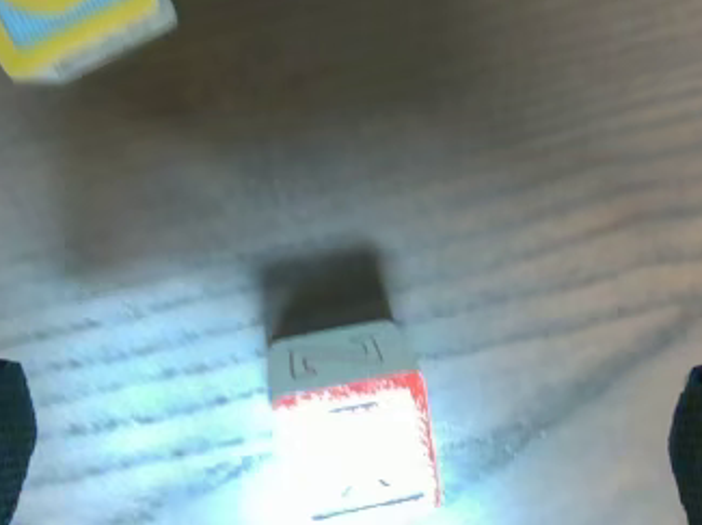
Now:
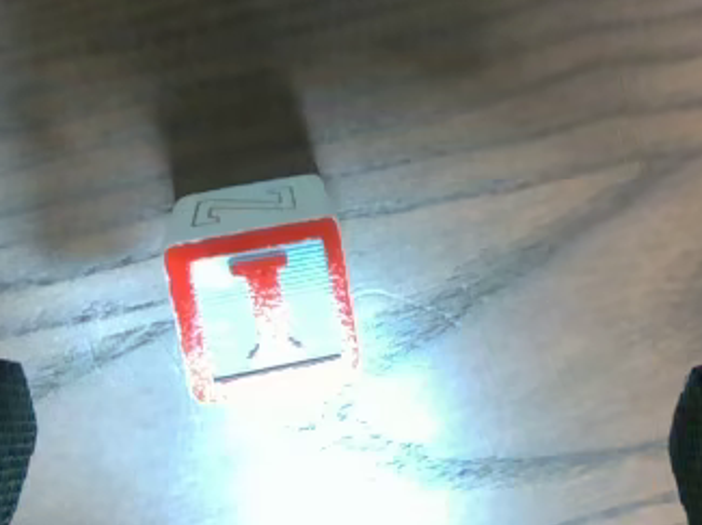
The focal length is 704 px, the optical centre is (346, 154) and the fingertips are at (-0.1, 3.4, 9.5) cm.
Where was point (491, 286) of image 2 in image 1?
[547, 420]
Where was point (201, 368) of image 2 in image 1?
[299, 507]
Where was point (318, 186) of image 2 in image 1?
[397, 336]
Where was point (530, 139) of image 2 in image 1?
[579, 285]
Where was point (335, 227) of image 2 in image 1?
[420, 380]
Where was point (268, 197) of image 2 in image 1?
[354, 347]
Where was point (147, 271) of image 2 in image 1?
[239, 409]
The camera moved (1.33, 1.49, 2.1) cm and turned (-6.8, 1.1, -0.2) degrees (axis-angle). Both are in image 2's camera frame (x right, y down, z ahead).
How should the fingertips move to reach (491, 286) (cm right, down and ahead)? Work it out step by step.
Same point in image 1: (547, 420)
Lens distortion: small
Without the rotation = (547, 420) rotated by (6.8, -1.1, 0.2) degrees = (525, 328)
Shift in y = 328 - 286 = 42 px
Pixels from centre = 328 - 154 = 174 px
Depth = (focal length · move down - pixels from centre · move ahead) / shift = (704 · 1.49 - 174 · 2.1) / 42 = (1048.96 - 365.4) / 42 = 683.56 / 42 = 16.3 cm
Right of the camera = (x - centre x) · depth / focal length = (491 - 346) · 16.3 / 704 = 3.4 cm
Down from the camera = (y - centre y) · depth / focal length = (286 - 154) · 16.3 / 704 = 3.1 cm
From the fingertips = (right, down, depth) - fingertips = (3.4, 3.1, 16.3) - (-0.1, 3.4, 9.5) = (3.5, -0.3, 6.8) cm
Between the fingers? no
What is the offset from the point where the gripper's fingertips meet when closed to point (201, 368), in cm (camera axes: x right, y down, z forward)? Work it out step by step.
Same point in image 1: (299, 507)
Lens distortion: small
Without the rotation = (299, 507) rotated by (6.8, -1.1, 0.2) degrees = (287, 408)
Shift in x = 287 - 201 = 86 px
Pixels from centre = 287 - 346 = -59 px
Depth = (focal length · move right - pixels from centre · move ahead) / shift = (704 · 1.33 - (-59) · 2.1) / 86 = (936.32 - (-123.9)) / 86 = 1060.22 / 86 = 12.3 cm
Right of the camera = (x - centre x) · depth / focal length = (201 - 346) · 12.3 / 704 = -2.5 cm
Down from the camera = (y - centre y) · depth / focal length = (368 - 154) · 12.3 / 704 = 3.7 cm
From the fingertips = (right, down, depth) - fingertips = (-2.5, 3.7, 12.3) - (-0.1, 3.4, 9.5) = (-2.4, 0.3, 2.8) cm
Between the fingers? no
